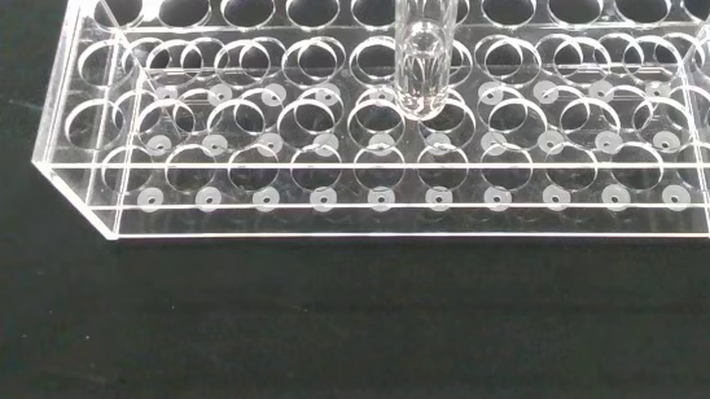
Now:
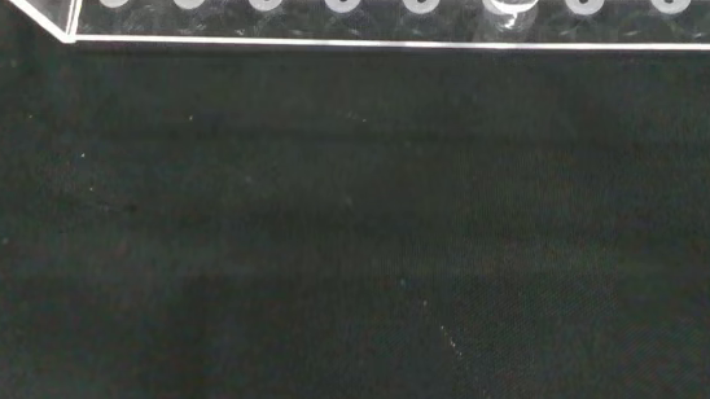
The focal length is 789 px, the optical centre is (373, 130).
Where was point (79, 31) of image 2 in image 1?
[121, 231]
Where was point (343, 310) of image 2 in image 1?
out of view
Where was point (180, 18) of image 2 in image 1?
[200, 218]
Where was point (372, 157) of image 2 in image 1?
[346, 322]
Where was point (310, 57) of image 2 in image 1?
[298, 245]
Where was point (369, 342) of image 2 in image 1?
out of view
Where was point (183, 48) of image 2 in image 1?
[201, 240]
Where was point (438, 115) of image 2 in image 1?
[394, 288]
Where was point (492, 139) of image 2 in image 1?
[435, 306]
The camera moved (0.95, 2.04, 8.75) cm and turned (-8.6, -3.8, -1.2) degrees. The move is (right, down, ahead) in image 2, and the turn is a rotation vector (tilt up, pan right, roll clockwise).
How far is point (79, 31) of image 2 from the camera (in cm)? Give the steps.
In image 1: (121, 231)
Lens distortion: small
Without the rotation = (121, 231) rotated by (8.6, 3.8, 1.2) degrees = (178, 107)
Parallax in x = 178 - 79 = 99 px
Pixels from centre = 178 - 373 = -195 px
Depth = (focal length * move right - pixels from centre * move ahead) / parallax = (789 * 0.95 - (-195) * 8.75) / 99 = (749.55 - (-1706.25)) / 99 = 2455.8 / 99 = 24.8 cm
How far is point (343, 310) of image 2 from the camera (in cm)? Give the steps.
In image 1: out of view, so can't triangulate
Depth ≈ 21.6 cm
